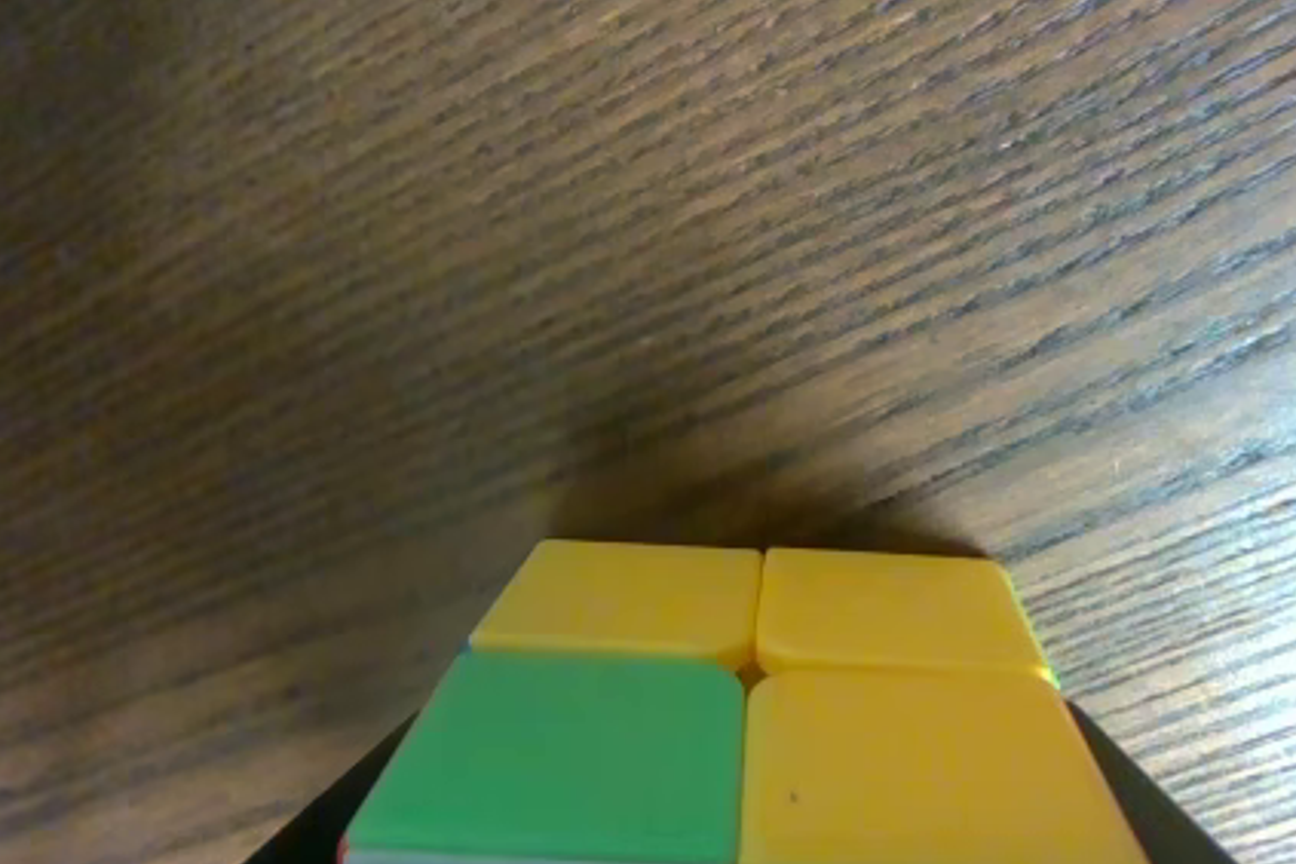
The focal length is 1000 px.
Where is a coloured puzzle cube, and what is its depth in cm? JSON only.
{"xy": [617, 810], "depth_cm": 6.3}
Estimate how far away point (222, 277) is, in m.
0.107
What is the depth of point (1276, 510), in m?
0.099
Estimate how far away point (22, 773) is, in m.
0.126
